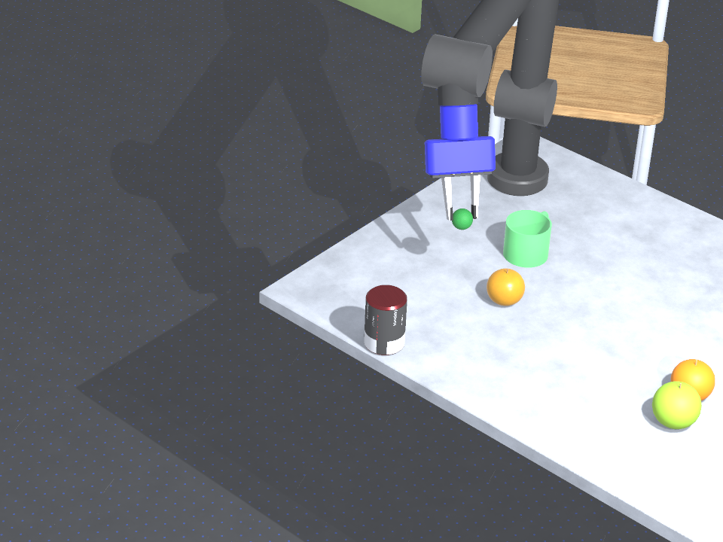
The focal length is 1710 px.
Input: Is point (x=694, y=389) less than 450 cm away from where the picture was taken?
Output: yes
Input: From this vantage point, how far off is the can at (x=385, y=320)?
Output: approximately 304 cm
Input: Is the ball at (x=462, y=219) more distant from the camera than 600 cm?
Output: no
Input: Find the distance between the mug at (x=527, y=238) and the camera.
Output: approximately 328 cm
Input: From point (x=475, y=217), how far is the mug at (x=527, y=238)?
Output: approximately 16 cm
Input: Depth estimate for point (x=544, y=25), please.
Output: approximately 335 cm
Input: I want to know how far point (x=519, y=74) is from the camera.
Output: approximately 340 cm
Input: Depth estimate for point (x=516, y=245), please.
Output: approximately 330 cm
